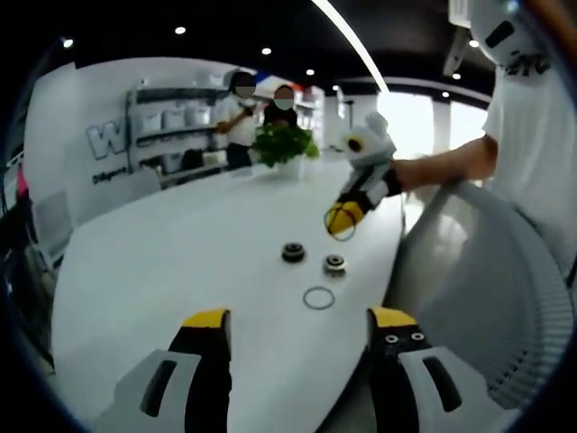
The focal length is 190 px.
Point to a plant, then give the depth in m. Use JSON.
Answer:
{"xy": [283, 142], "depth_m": 0.891}

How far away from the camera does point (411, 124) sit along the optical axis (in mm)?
3842

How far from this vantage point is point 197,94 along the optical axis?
1.904 metres

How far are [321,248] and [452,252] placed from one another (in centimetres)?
24.8

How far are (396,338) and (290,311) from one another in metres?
0.191

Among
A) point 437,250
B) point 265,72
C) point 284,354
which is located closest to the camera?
point 284,354

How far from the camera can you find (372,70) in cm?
270.4

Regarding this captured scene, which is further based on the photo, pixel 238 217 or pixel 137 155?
pixel 137 155

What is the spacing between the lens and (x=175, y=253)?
35.9 centimetres

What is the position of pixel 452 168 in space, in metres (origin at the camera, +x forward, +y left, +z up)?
(0.261, -0.295, 0.101)

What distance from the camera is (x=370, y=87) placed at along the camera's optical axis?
4.064 meters

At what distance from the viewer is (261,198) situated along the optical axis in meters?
0.700

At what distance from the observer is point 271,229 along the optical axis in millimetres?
463

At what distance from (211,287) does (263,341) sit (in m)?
0.132

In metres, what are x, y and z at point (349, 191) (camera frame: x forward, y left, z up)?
(0.273, -0.080, 0.045)

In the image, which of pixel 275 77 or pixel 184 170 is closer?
pixel 184 170

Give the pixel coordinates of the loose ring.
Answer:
(318,299)

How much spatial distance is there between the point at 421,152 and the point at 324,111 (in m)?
2.889

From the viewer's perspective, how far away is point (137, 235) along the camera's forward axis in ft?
1.406
